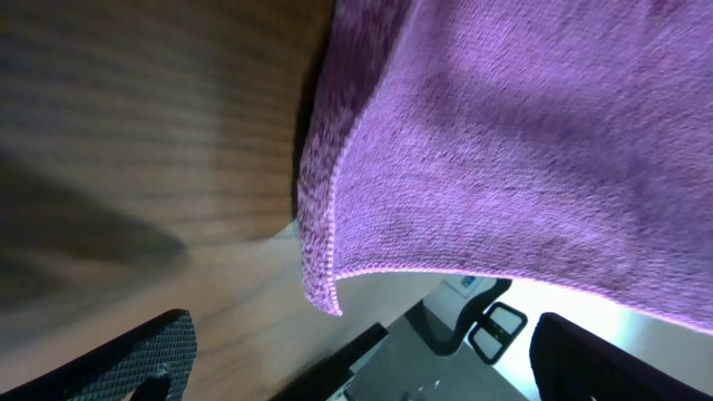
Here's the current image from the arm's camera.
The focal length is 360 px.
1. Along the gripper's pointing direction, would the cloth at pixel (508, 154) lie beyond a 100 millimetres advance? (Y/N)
N.
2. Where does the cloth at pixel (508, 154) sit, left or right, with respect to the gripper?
Right.
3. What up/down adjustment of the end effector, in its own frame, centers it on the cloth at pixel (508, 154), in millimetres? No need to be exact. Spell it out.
Twenty-eight millimetres up.
